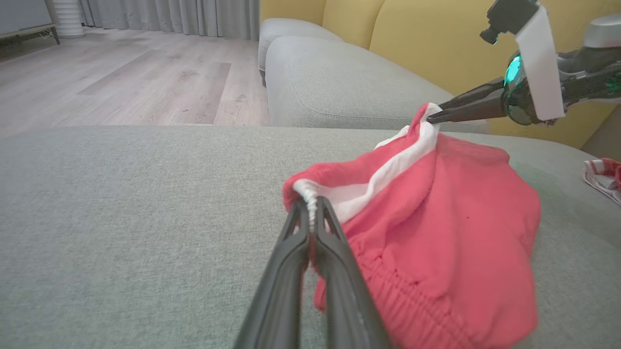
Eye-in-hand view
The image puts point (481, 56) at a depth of 720 mm.
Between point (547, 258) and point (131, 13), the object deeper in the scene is point (131, 13).
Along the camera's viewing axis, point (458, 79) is 802 mm out.
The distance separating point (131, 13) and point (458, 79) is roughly 3543 mm.
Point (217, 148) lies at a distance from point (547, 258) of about 330 mm.
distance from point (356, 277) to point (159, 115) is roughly 1320 mm
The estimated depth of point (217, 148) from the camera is 267 mm.
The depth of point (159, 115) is 1109 mm.
